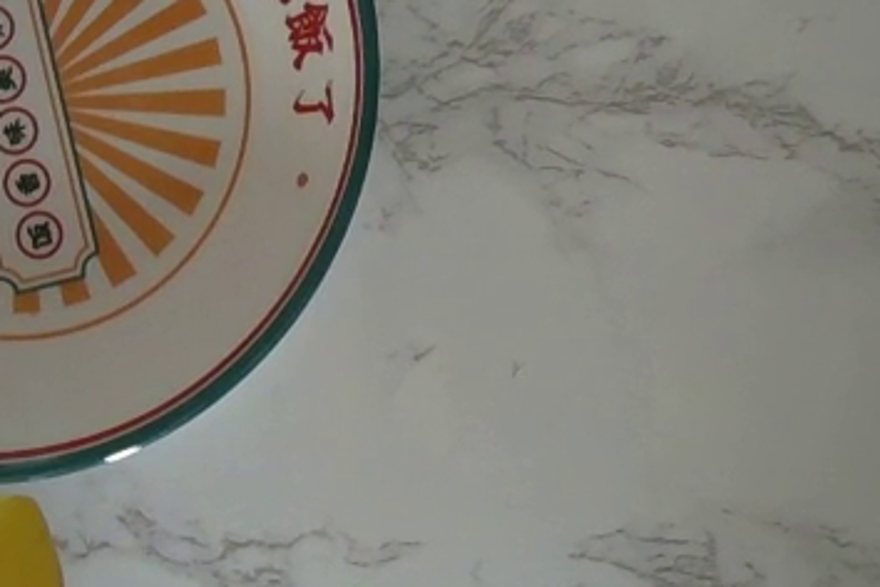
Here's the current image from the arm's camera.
the round plate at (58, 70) offset left or right of the fingertips (centimetres): left 13
end effector to the round plate axial (centimetres): 18
